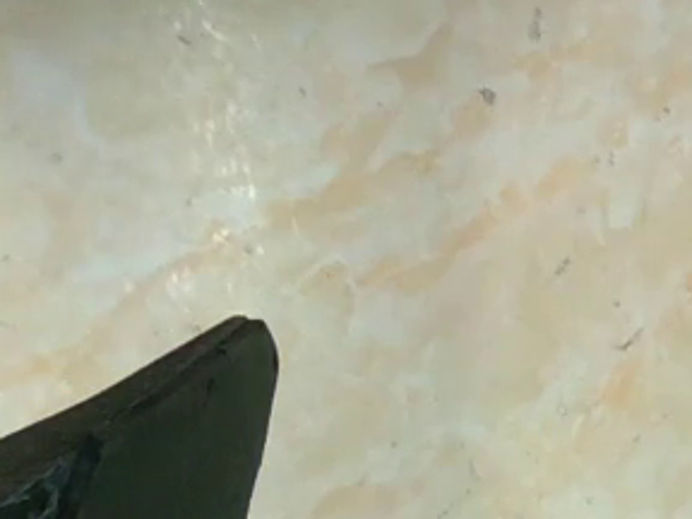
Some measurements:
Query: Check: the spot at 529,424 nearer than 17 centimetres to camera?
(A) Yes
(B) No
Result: B
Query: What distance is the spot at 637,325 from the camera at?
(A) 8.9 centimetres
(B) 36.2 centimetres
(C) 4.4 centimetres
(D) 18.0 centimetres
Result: B
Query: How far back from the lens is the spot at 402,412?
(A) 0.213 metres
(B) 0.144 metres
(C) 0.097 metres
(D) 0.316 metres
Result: D
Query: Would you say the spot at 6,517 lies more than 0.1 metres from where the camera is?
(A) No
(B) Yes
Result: A
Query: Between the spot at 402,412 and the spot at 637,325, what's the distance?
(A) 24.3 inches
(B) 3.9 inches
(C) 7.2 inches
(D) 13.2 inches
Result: B
